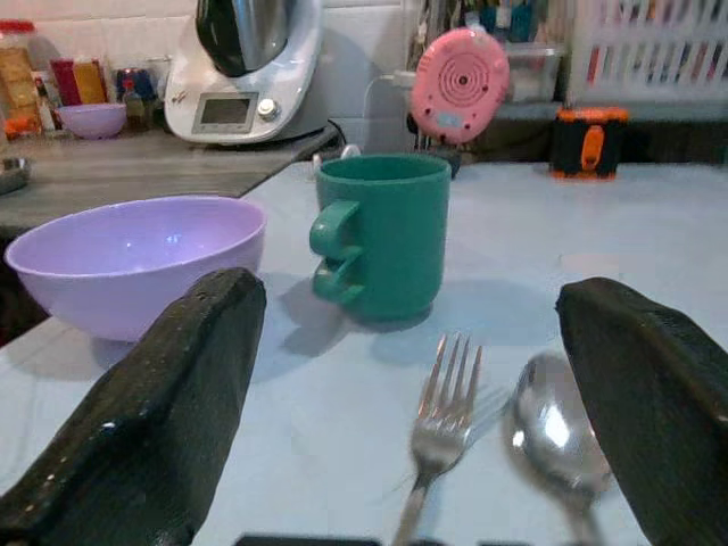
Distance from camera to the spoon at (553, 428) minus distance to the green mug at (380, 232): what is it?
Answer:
around -6cm
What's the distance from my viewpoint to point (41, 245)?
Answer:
around 27cm
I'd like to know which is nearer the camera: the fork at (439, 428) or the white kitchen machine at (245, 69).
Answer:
the fork
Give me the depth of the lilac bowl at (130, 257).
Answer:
around 32cm
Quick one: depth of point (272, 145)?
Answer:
around 87cm
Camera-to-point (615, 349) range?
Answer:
around 8cm
